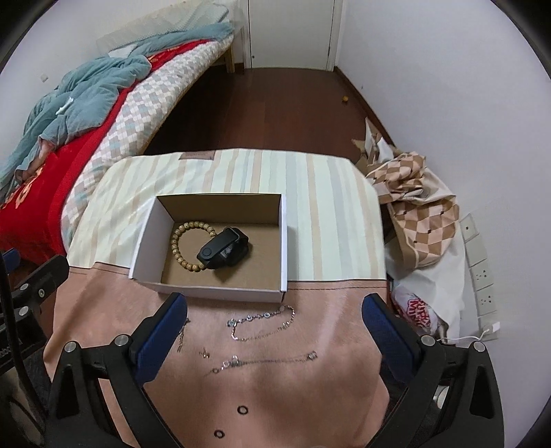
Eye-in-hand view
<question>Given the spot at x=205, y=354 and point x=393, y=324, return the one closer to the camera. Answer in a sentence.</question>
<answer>Weighing the spot at x=205, y=354 against point x=393, y=324 for camera distance, the nearer is point x=393, y=324.</answer>
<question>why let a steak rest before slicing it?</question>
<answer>Resting lets the juices settle back into the meat, so less runs out when you cut it.</answer>
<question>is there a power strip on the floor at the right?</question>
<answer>Yes, there's a white one on the floor on the right side.</answer>
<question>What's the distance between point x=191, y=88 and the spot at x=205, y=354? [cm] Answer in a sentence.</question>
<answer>The distance from point x=191, y=88 to the spot at x=205, y=354 is 202.5 cm.</answer>
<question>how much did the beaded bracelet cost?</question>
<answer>Can't tell the bracelet's price from a photo.</answer>
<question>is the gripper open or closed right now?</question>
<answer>It's open, with a wide gap between the two blue-tipped fingers.</answer>
